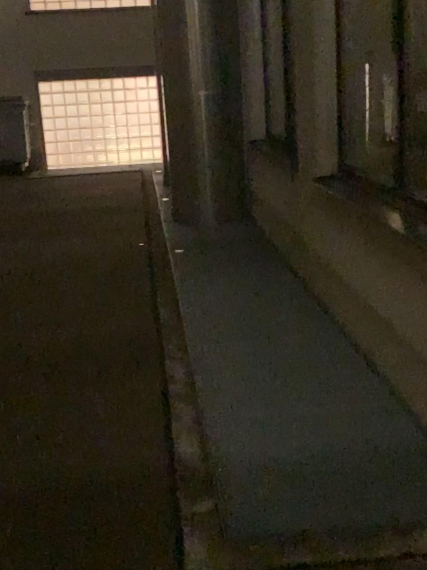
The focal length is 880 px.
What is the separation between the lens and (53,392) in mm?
4465

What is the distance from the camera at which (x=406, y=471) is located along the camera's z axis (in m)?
3.34

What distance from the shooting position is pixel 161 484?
3.39 m

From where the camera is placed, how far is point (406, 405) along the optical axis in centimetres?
394

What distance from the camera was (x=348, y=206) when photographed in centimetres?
484

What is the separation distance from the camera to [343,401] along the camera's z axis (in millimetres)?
4069

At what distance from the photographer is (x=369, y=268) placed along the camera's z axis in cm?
442

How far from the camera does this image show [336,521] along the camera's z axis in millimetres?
3022

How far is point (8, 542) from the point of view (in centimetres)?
309
